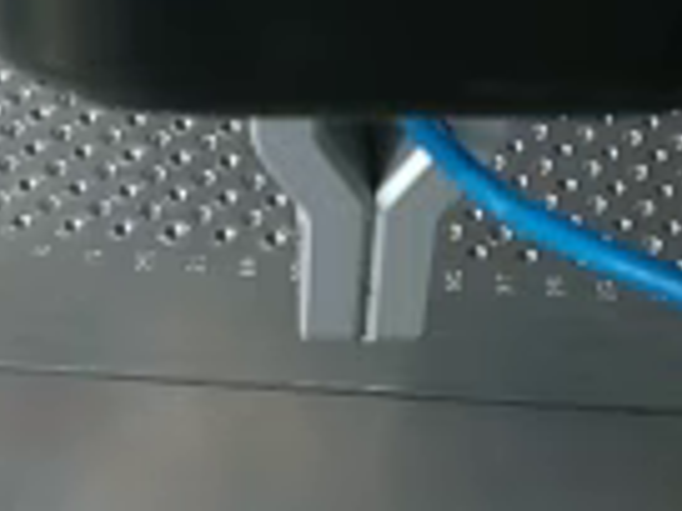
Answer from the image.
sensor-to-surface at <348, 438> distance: 54.0 cm
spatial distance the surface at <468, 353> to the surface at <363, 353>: 4.0 cm
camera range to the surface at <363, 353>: 56.4 cm
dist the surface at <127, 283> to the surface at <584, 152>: 20.3 cm
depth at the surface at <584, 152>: 64.5 cm
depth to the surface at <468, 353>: 57.0 cm
